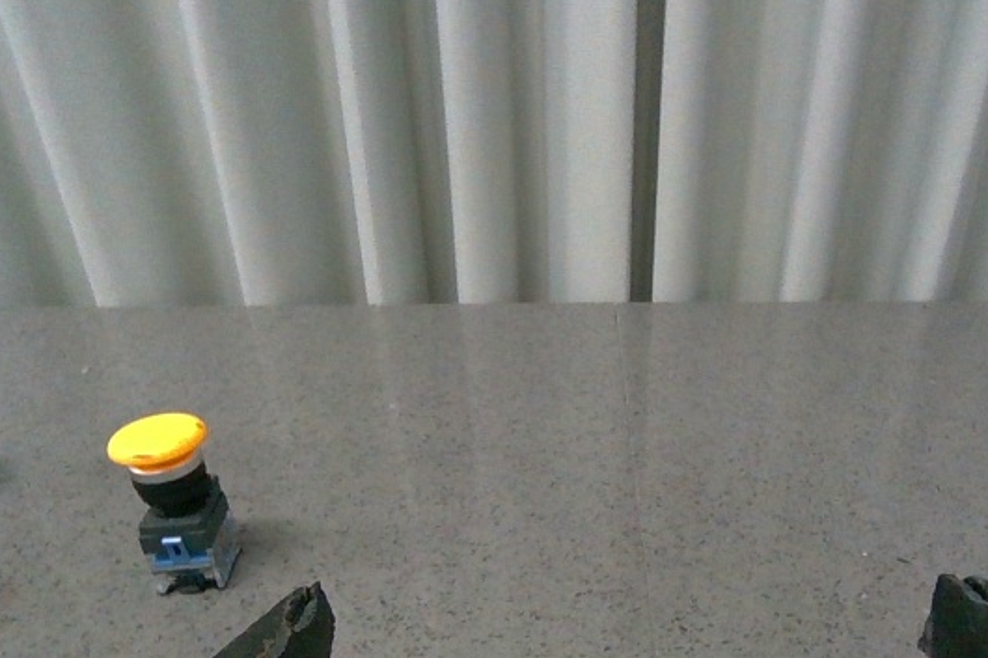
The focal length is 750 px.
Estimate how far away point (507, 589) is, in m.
0.340
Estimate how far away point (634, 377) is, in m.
0.526
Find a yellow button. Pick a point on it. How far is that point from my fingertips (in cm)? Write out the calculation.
Where the fingertips would meet: at (607, 604), depth ~ 10.0 cm
Yellow button: at (157, 442), depth ~ 30.9 cm
Ahead = object depth - fingertip depth = 30.9 - 10.0 = 20.9 cm
Right of the fingertips ~ -17.2 cm
Down from the fingertips ~ -2.0 cm
Distance = sqrt(ahead**2 + right**2 + down**2) = sqrt(20.9**2 + (-17.2)**2 + (-2.0)**2) = 27.1 cm
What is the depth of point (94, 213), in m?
0.641
